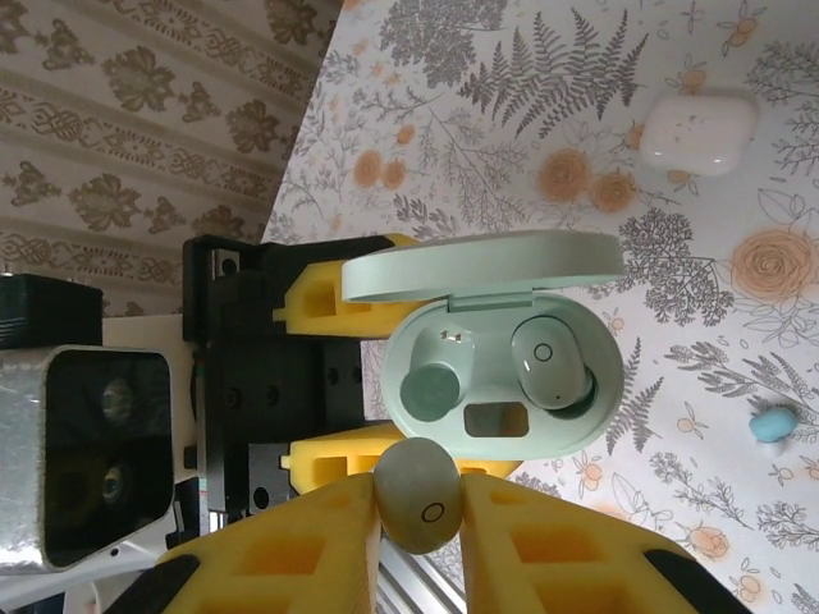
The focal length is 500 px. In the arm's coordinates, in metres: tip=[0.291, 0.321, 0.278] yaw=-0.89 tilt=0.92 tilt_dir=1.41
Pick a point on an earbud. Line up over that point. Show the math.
Earbud: pixel (553, 374)
Going straight down, the gripper lands at: (515, 475)
Offset right in the image ≈ 0.012 m
Offset up in the image ≈ 0.023 m
Image right, in the arm's axes = (cos(yaw), sin(yaw)) = (cos(-0.89), sin(-0.89)) = (0.629, -0.777)
Image up, in the arm's axes = (-sin(yaw), cos(yaw)) = (0.777, 0.629)
Move = offset right × image right + offset up × image up = 0.012 × (0.629, -0.777) + 0.023 × (0.777, 0.629) = (0.025, 0.005) m
Goal = tip + move = (0.291, 0.321) + (0.025, 0.005) = (0.316, 0.326) m
Length of the move = √(0.025² + 0.005²) = 0.025 m
Already lined up (within 0.02 m)? 0.025 ≥ 0.02, so no
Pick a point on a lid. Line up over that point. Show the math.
Lid: pixel (509, 262)
Going straight down, the gripper lands at: (515, 475)
Offset right in the image ≈ 0.021 m
Offset up in the image ≈ 0.041 m
Image right, in the arm's axes = (cos(yaw), sin(yaw)) = (cos(-0.89), sin(-0.89)) = (0.629, -0.777)
Image up, in the arm's axes = (-sin(yaw), cos(yaw)) = (0.777, 0.629)
Move = offset right × image right + offset up × image up = 0.021 × (0.629, -0.777) + 0.041 × (0.777, 0.629) = (0.045, 0.009) m
Goal = tip + move = (0.291, 0.321) + (0.045, 0.009) = (0.336, 0.330) m
Length of the move = √(0.045² + 0.009²) = 0.046 m
Already lined up (within 0.02 m)? 0.046 ≥ 0.02, so no
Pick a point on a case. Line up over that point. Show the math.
Case: pixel (484, 284)
Going straight down, the gripper lands at: (515, 475)
Offset right in the image ≈ 0.017 m, after correcting for the viewing angle (in raw pixels, the point is left of the landing spot)
Offset up in the image ≈ 0.038 m
Image right, in the arm's axes = (cos(yaw), sin(yaw)) = (cos(-0.89), sin(-0.89)) = (0.629, -0.777)
Image up, in the arm's axes = (-sin(yaw), cos(yaw)) = (0.777, 0.629)
Move = offset right × image right + offset up × image up = 0.017 × (0.629, -0.777) + 0.038 × (0.777, 0.629) = (0.040, 0.011) m
Goal = tip + move = (0.291, 0.321) + (0.040, 0.011) = (0.331, 0.332) m
Length of the move = √(0.040² + 0.011²) = 0.041 m
Already lined up (within 0.02 m)? 0.041 ≥ 0.02, so no
